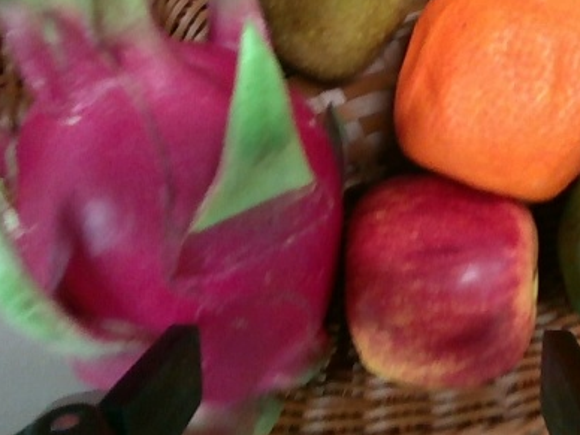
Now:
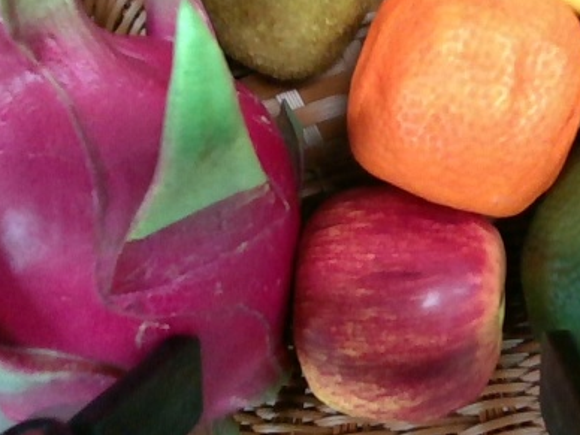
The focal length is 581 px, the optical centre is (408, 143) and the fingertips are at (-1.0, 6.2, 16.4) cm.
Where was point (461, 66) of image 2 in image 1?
[506, 65]
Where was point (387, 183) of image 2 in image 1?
[433, 170]
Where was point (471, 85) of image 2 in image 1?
[515, 82]
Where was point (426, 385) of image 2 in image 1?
[469, 351]
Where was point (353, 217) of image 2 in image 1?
[397, 201]
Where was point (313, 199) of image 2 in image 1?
[356, 189]
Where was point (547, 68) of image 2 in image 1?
out of view
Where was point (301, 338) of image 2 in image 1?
[353, 312]
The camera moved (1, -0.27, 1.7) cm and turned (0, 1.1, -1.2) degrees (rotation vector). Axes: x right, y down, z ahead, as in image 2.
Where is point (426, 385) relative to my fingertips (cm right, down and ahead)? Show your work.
Same point in image 1: (469, 351)
Lens distortion: small
Without the rotation = (469, 351) rotated by (0, -1.1, 1.2) degrees = (453, 352)
Disparity in y = 352 - 385 = -33 px
Pixels from centre = 352 - 143 = 209 px
Depth = (focal length * move down - pixels from centre * move ahead) / disparity = (581 * (-0.27) - 209 * 1.7) / (-33) = (-156.87 - 355.3) / (-33) = -512.17 / (-33) = 15.5 cm
Right of the camera = (x - centre x) * depth / focal length = (426 - 408) * 15.5 / 581 = 0.5 cm
Down from the camera = (y - centre y) * depth / focal length = (385 - 143) * 15.5 / 581 = 6.5 cm
Offset = (right, down, depth) - fingertips = (0.5, 6.5, 15.5) - (-1.0, 6.2, 16.4) = (1.5, 0.3, -0.9) cm
Between the fingers? yes
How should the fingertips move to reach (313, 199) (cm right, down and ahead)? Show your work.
Same point in image 1: (356, 189)
Lens distortion: small
Without the rotation = (356, 189) rotated by (0, -1.1, 1.2) degrees = (344, 188)
Disparity in x = 344 - 313 = 31 px
Pixels from centre = 344 - 408 = -64 px
Depth = (focal length * move right - pixels from centre * move ahead) / disparity = (581 * 1 - (-64) * 1.7) / 31 = (581 - (-108.8)) / 31 = 689.8 / 31 = 22.3 cm
Right of the camera = (x - centre x) * depth / focal length = (313 - 408) * 22.3 / 581 = -3.6 cm
Down from the camera = (y - centre y) * depth / focal length = (199 - 143) * 22.3 / 581 = 2.1 cm
Offset = (right, down, depth) - fingertips = (-3.6, 2.1, 22.3) - (-1.0, 6.2, 16.4) = (-2.6, -4.1, 5.9) cm
Between the fingers? no
